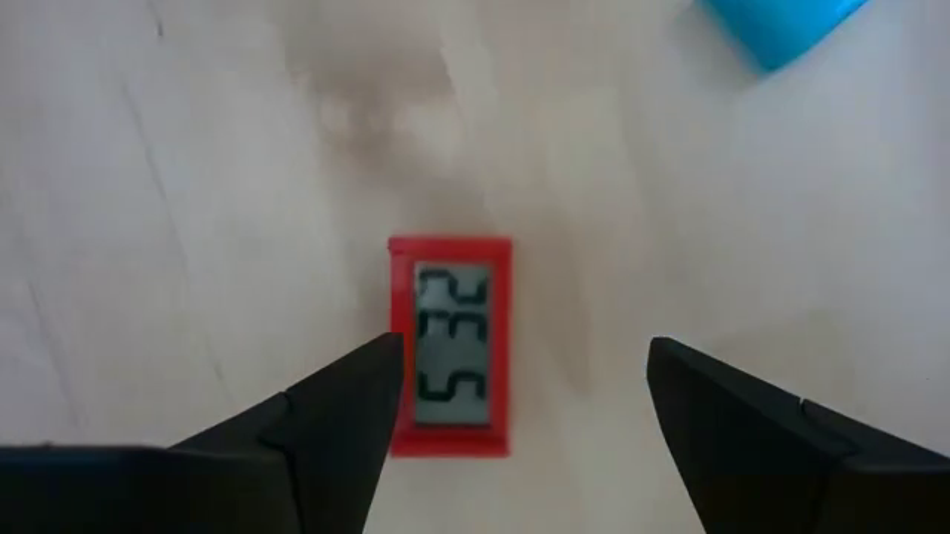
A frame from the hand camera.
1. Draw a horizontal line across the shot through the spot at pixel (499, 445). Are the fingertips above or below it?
above
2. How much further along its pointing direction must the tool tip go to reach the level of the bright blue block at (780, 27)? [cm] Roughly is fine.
5
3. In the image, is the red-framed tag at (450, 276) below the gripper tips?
no
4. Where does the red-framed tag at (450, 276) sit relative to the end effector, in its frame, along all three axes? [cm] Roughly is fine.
left 2; up 1; forward 3
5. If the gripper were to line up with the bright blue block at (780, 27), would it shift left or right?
right
